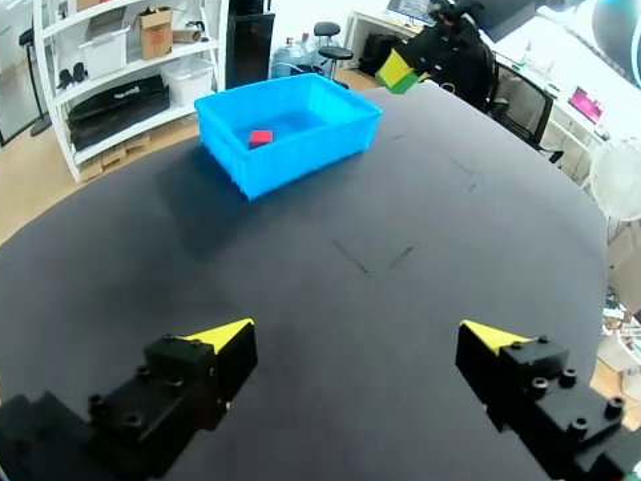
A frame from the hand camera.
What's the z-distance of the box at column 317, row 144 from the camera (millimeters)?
334
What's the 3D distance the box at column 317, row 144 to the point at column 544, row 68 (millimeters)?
3009
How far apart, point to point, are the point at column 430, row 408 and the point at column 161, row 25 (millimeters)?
1722
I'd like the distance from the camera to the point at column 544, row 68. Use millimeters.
1692
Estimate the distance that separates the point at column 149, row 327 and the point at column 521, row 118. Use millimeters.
1854
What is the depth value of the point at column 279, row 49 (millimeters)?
1815
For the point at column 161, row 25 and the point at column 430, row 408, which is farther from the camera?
point at column 161, row 25
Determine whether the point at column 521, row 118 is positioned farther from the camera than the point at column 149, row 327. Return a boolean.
True
